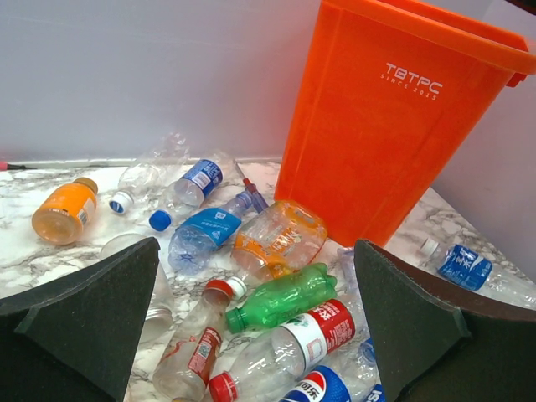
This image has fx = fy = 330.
In a left-right mirrored copy of the photo, which side of the orange-labelled bottle seen at x=60, y=219 is the green bottle seen at x=287, y=296 on, left or right?
a. left
b. right

a

If this photo were flipped upside down, would the blue-labelled bottle seen at x=205, y=230 appear below the green bottle seen at x=287, y=296?
a. no
b. yes

b

After rotating the photo 90 degrees counterclockwise, is the orange-labelled bottle seen at x=60, y=219 lower or higher than the blue-labelled bottle seen at x=205, y=230?
a. lower
b. higher

a

Which way would you flick the blue-labelled bottle seen at x=205, y=230, left or right from the camera's view, to widen its gap to the green bottle seen at x=287, y=296?
a. right
b. left

b

Trimming the image upward from its lower edge, which of the blue-labelled bottle seen at x=205, y=230 or the green bottle seen at x=287, y=296 is the first to be trimmed off?
a. the green bottle
b. the blue-labelled bottle

a

